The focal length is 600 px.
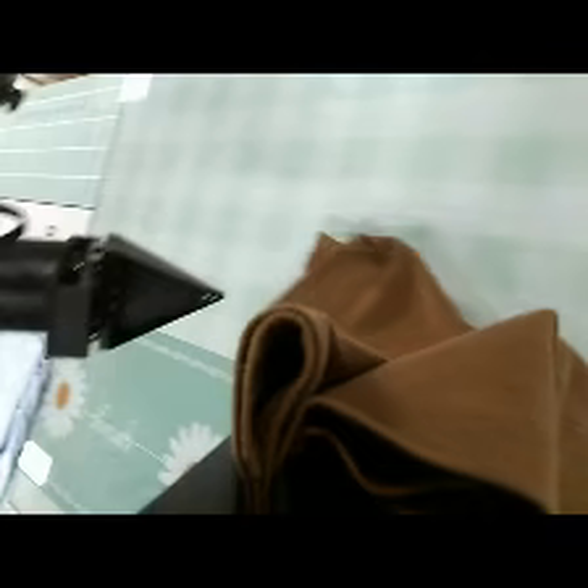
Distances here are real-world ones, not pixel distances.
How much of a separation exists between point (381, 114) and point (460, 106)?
0.253 feet

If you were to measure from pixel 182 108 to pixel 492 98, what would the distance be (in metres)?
0.43

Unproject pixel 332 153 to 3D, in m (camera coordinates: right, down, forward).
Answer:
(0.074, -0.167, 0.579)

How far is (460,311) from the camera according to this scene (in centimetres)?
45.5

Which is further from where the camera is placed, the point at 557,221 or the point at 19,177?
the point at 19,177

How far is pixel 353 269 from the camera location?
1.712ft

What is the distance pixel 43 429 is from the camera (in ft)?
2.83

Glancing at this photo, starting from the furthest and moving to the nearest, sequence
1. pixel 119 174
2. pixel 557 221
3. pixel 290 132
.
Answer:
pixel 119 174 > pixel 290 132 > pixel 557 221

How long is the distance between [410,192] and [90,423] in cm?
50.1

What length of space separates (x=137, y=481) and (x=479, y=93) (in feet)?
1.71

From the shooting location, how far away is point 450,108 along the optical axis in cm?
49.7

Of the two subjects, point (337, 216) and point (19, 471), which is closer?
point (337, 216)

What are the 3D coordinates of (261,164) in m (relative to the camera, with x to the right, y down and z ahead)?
(0.006, -0.176, 0.649)

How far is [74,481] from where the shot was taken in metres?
0.78

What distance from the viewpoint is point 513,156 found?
0.45 m

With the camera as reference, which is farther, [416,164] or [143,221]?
[143,221]

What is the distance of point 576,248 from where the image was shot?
407 mm

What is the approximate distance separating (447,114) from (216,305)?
0.973 ft

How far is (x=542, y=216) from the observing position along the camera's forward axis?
1.403 feet

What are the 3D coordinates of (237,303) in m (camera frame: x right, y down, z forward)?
(-0.019, -0.025, 0.632)

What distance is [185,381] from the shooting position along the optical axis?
26.27 inches

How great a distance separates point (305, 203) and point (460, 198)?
163 mm

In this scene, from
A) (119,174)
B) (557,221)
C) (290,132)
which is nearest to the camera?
(557,221)
